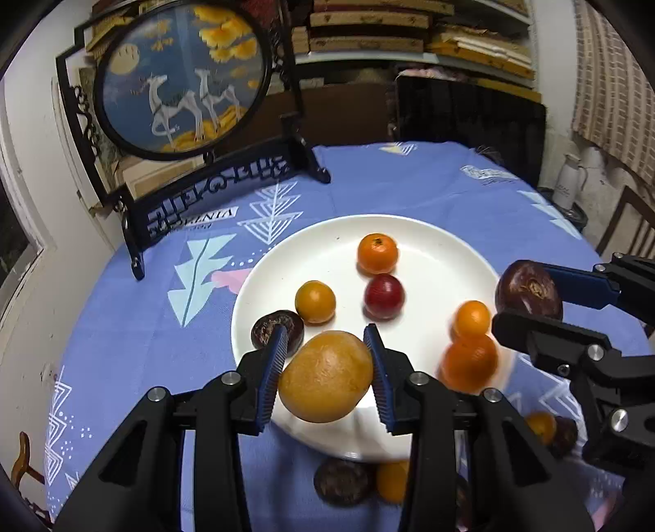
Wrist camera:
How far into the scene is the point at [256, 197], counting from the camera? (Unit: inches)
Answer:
17.6 in.
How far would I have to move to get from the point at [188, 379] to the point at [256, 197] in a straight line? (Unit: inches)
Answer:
13.6 in.
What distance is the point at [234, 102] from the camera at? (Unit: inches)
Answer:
13.2 in.
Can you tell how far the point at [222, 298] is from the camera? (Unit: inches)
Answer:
10.7 in.
